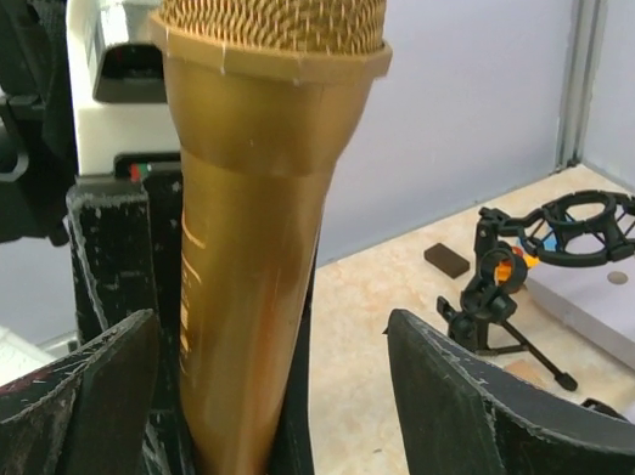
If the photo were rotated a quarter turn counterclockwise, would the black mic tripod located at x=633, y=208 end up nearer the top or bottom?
top
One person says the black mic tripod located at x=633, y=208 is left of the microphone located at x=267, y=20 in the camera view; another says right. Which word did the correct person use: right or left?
right
